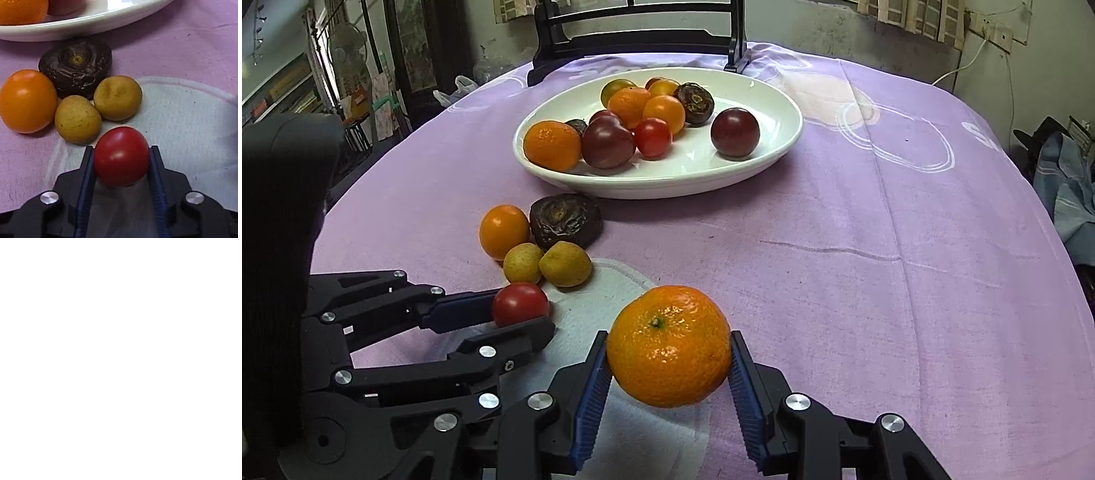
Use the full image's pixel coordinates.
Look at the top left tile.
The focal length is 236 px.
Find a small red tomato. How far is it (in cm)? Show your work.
Pixel: (121, 161)
Edge pixels: (121, 126), (121, 187)
Span in the image = 187 − 126 = 61 px
Actual span ≈ 2.9 cm
Distance from the camera = focal length × actual span ÷ span in the image = 236 × 2.9 ÷ 61 = 11.2 cm
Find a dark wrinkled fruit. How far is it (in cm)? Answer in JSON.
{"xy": [75, 68], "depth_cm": 13.9}
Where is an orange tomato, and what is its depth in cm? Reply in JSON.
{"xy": [27, 101], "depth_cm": 11.7}
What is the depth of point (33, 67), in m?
0.166
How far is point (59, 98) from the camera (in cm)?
14.2
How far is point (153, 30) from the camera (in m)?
0.188
